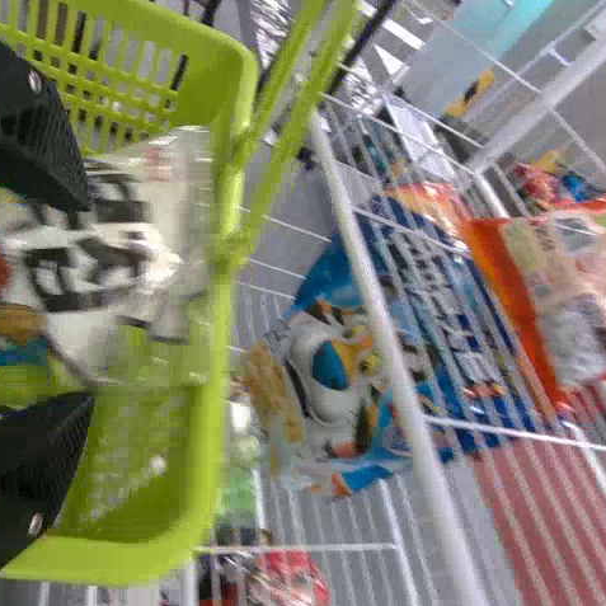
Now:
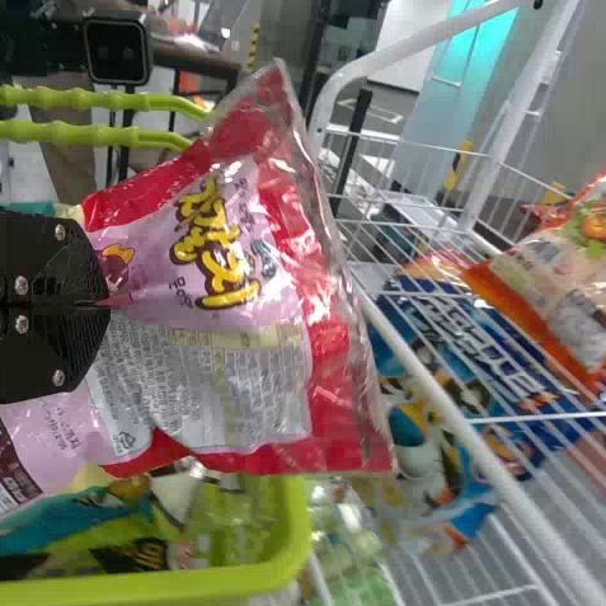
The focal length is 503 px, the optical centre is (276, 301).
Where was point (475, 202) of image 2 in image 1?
[500, 143]
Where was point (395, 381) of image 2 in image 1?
[338, 313]
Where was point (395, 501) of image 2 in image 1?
[294, 437]
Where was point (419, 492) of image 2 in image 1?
[322, 438]
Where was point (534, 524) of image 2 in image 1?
[464, 581]
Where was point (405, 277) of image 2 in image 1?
[394, 202]
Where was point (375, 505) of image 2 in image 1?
[271, 431]
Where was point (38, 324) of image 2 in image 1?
moved
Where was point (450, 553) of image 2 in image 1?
[328, 497]
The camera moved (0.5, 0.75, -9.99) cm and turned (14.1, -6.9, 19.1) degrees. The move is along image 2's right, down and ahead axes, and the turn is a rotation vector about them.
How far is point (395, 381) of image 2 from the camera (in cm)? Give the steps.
In image 1: (338, 313)
Lens distortion: small
With the camera's turn undone = (338, 313) rotated by (-14.1, 6.9, -19.1) degrees = (425, 407)
Shift in x = 425 - 395 = 30 px
Pixels from centre = 425 - 276 = 149 px
Depth = (focal length · move right - pixels from centre · move ahead) / shift = (503 · 0.5 - 149 · (-9.99)) / 30 = (251.5 - (-1488.51)) / 30 = 1740.01 / 30 = 58.0 cm
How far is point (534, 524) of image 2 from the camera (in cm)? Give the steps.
In image 1: (464, 581)
Lens distortion: small
With the camera's turn undone = (464, 581) rotated by (-14.1, 6.9, -19.1) degrees = (708, 684)
Shift in x = 708 - 534 = 174 px
Pixels from centre = 708 - 276 = 432 px
Depth = (focal length · move right - pixels from centre · move ahead) / shift = (503 · 0.5 - 432 · (-9.99)) / 174 = (251.5 - (-4315.68)) / 174 = 4567.18 / 174 = 26.2 cm
